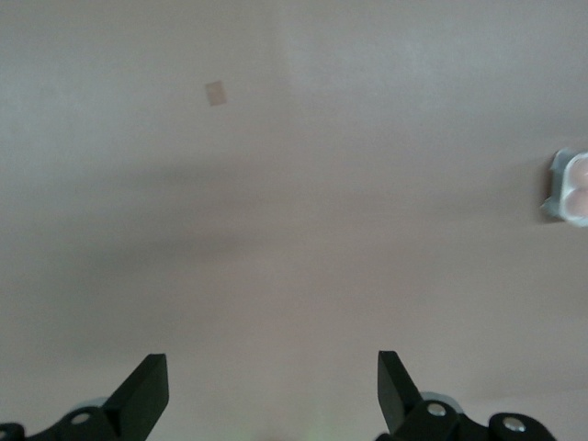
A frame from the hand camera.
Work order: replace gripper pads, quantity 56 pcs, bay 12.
Give me the depth of the point seen at (570, 186). (in cm) Just the number. 50.5
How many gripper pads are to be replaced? The work order lists 56 pcs.
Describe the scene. A plain, pale greyish-beige surface fills most of the view, with soft shadows across it. Two black gripper fingers reach in from the bottom, and a small pinkish-tan patch sits near the upper left. At the right edge is a partly cut-off, pale object with two rounded pinkish shapes in it.
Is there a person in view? No, nobody is visible.
What distance separates the spot at (446, 206) from the camera? (in cm) Just the number. 54.0
